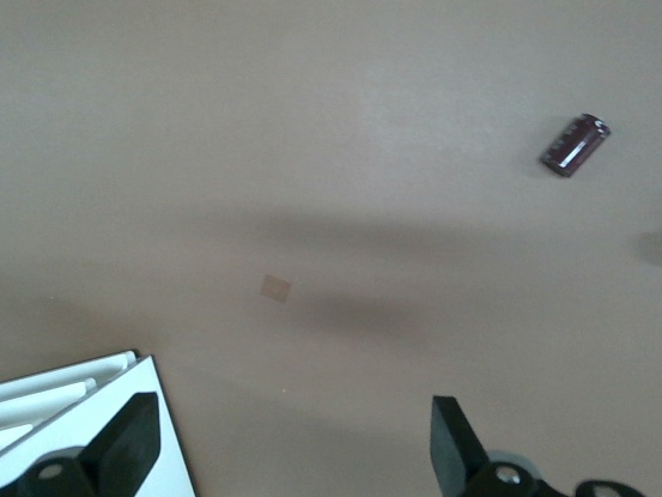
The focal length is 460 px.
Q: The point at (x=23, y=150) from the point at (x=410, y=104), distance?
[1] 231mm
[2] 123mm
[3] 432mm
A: [3]
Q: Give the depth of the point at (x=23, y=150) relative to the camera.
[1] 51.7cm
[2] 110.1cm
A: [1]
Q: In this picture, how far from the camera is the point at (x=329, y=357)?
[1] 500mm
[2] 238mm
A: [1]
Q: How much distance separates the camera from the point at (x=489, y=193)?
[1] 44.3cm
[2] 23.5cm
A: [1]
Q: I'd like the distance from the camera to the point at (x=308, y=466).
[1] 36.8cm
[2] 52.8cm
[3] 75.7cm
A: [2]
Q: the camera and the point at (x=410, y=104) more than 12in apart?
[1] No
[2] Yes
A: [2]
